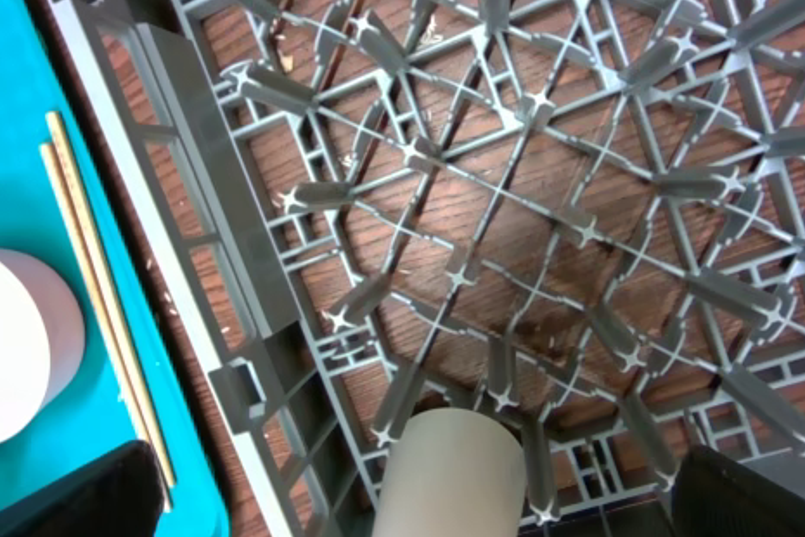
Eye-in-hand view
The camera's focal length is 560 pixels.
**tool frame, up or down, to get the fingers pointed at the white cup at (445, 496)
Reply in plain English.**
For pointing at the white cup at (445, 496), the required vertical shift in gripper coordinates is down.

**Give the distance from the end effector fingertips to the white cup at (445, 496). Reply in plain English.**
The gap between the jaw tips and the white cup at (445, 496) is about 0.166 m.

